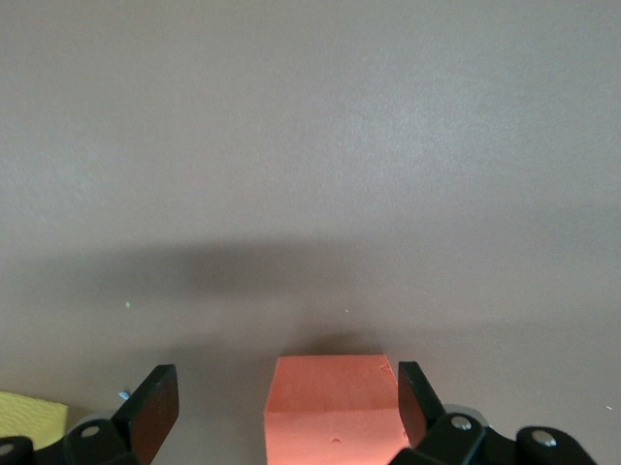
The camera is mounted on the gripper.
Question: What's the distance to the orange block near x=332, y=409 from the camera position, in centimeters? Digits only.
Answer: 16.4

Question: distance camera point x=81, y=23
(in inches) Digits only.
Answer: 7.8

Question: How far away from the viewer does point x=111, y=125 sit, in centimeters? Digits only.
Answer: 20.4

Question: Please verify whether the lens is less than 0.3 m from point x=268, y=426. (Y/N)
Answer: Y

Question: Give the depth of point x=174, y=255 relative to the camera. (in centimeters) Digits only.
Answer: 21.0

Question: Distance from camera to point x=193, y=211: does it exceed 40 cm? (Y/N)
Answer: N

